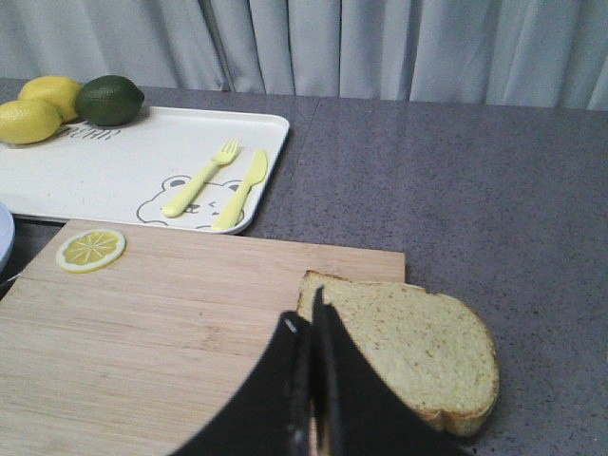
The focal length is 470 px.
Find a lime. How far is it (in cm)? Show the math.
Pixel: (108, 100)
Edge pixels: (110, 75), (110, 125)
Span in pixels = 125 - 75 = 50 px
Physical span ≈ 6.6 cm
Distance from the camera = focal length · physical span / span in pixels = 470 · 6.6 / 50 = 62.0 cm
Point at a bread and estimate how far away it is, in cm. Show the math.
Pixel: (425, 342)
Edge pixels: (350, 281), (493, 403)
Span in pixels = √((493 - 350)² + (403 - 281)²) = 188 px
Physical span ≈ 12.9 cm
Distance from the camera = focal length · physical span / span in pixels = 470 · 12.9 / 188 = 32.2 cm
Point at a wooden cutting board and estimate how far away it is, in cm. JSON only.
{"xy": [123, 355], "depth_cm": 34.1}
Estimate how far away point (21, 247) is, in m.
0.461
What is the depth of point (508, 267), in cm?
43.0
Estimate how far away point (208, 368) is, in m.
0.331
